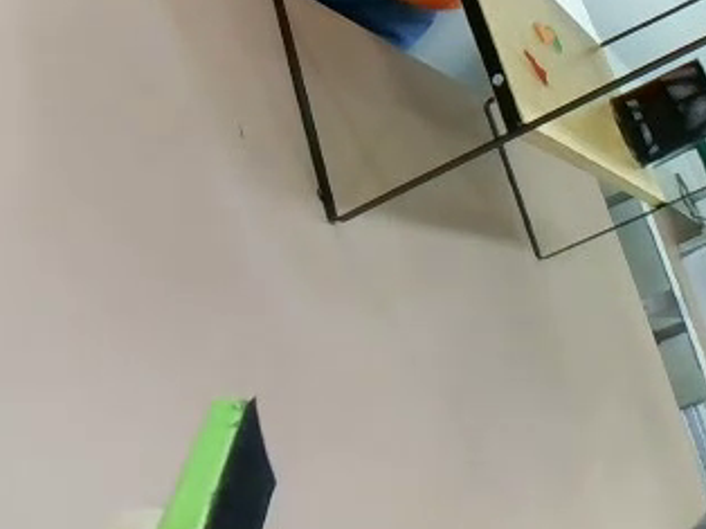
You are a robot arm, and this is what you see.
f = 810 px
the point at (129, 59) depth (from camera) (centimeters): 47.6
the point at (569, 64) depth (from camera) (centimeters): 68.2
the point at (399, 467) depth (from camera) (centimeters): 53.1
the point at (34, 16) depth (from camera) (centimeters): 42.0
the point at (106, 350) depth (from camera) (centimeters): 37.8
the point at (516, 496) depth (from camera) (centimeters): 64.2
